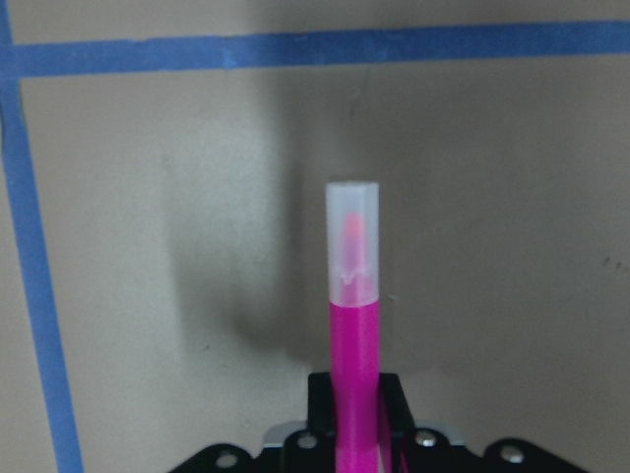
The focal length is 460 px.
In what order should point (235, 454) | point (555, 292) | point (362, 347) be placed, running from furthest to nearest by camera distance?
1. point (555, 292)
2. point (362, 347)
3. point (235, 454)

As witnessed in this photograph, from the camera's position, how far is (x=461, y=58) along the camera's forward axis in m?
0.145

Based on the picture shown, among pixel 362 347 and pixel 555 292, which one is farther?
pixel 555 292

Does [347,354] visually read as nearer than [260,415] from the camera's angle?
Yes

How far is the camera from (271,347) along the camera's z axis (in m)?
0.165

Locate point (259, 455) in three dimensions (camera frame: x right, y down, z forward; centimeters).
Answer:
(-1.4, 5.1, 10.6)

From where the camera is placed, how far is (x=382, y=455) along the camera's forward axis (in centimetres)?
10.8

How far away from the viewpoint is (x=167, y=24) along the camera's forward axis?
5.59 inches

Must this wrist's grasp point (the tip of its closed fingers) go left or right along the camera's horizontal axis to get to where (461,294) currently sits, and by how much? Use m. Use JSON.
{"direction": "right", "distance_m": 0.038}

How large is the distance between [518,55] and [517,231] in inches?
2.25

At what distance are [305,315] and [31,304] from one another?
0.096m

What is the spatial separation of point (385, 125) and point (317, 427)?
0.308 ft

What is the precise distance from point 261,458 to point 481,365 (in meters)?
0.096

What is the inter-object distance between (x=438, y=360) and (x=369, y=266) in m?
0.055

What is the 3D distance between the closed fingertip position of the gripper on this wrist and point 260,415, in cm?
3.6

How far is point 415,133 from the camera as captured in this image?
0.492ft

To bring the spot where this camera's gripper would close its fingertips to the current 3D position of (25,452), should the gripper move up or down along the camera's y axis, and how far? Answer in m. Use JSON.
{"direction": "down", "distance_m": 0.023}

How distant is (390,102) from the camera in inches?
5.82

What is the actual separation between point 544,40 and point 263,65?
90 millimetres

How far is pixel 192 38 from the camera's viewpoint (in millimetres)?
143

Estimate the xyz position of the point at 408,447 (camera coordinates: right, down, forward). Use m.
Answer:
(0.022, 0.050, 0.109)

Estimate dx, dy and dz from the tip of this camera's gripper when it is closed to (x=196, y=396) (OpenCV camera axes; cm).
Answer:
(-5.7, 0.1, 0.8)

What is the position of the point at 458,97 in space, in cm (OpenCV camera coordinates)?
(4.5, -4.6, 14.8)

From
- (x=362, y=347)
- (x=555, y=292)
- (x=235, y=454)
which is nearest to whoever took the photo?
(x=235, y=454)

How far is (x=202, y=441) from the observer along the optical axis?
17.2 cm

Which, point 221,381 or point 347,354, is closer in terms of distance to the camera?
point 347,354

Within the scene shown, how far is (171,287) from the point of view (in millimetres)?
159
